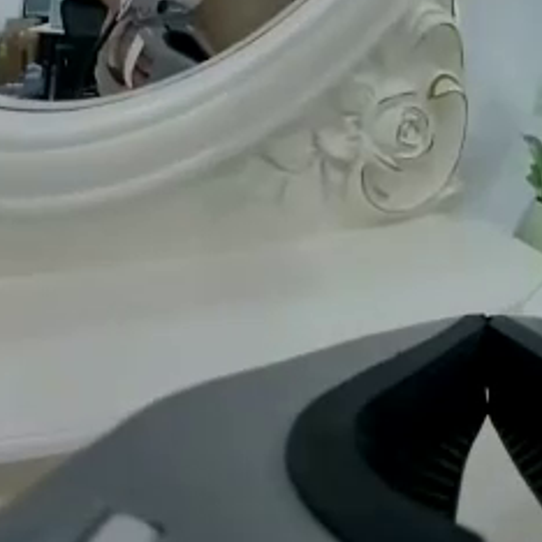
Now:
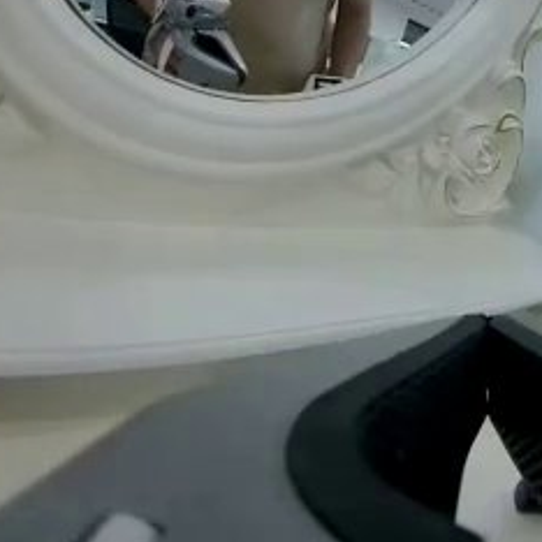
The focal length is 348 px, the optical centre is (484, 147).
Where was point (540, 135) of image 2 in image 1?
[498, 94]
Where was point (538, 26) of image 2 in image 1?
out of view
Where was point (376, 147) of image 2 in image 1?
[240, 144]
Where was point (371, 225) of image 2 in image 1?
[270, 240]
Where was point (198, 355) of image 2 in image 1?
[26, 448]
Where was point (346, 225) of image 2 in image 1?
[234, 246]
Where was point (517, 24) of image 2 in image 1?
out of view
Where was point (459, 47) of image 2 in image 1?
out of view
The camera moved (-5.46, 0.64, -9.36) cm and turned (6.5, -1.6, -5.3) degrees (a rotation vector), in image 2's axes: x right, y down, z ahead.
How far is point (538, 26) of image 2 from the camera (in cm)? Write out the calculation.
In image 1: out of view, so can't triangulate
Depth ≈ 39.1 cm
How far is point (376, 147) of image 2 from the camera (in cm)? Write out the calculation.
In image 1: (240, 144)
Lens distortion: too large to triangulate
Depth ≈ 29.0 cm
